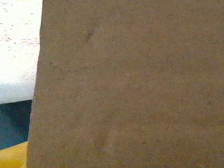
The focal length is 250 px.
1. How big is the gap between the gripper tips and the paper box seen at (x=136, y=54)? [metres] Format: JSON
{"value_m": 0.047}
